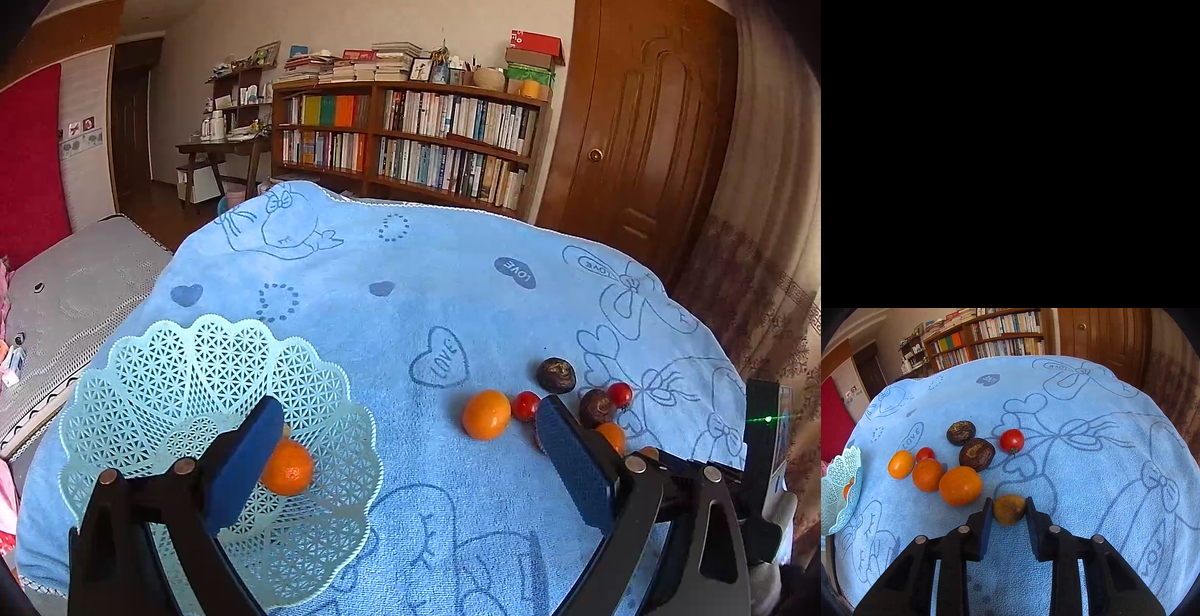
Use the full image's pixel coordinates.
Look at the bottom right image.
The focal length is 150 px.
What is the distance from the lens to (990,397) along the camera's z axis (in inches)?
10.06

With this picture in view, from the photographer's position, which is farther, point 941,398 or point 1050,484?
point 941,398

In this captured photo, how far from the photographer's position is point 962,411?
9.55 inches

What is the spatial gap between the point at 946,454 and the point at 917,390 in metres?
0.395

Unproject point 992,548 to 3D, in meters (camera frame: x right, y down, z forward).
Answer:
(-0.014, 0.072, 0.109)

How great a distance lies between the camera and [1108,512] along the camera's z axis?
4.26 inches

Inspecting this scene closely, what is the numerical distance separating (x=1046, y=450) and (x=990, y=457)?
64 mm

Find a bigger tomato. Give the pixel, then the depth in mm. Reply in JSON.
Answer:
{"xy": [1011, 440], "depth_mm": 155}

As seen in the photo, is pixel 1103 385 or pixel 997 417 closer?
pixel 997 417

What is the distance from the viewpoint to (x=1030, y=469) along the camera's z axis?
0.496 feet

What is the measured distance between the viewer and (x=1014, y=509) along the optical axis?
107 millimetres

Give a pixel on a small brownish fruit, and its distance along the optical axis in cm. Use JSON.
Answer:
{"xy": [1009, 509], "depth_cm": 10.6}

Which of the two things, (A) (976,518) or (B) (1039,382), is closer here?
(A) (976,518)

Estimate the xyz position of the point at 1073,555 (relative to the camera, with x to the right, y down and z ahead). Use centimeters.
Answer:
(3.0, 4.3, 5.4)

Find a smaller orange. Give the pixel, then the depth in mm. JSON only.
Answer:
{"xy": [927, 475], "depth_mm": 135}

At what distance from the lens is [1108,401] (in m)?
0.209

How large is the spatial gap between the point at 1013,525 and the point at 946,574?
7.6 centimetres

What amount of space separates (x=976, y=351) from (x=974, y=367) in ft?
3.954

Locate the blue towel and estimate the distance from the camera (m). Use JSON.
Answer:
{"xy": [1093, 474], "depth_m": 0.135}

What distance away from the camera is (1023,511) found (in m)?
0.111

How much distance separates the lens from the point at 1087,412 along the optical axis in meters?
0.197

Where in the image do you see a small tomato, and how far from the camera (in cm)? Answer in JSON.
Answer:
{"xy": [925, 454], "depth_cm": 16.6}
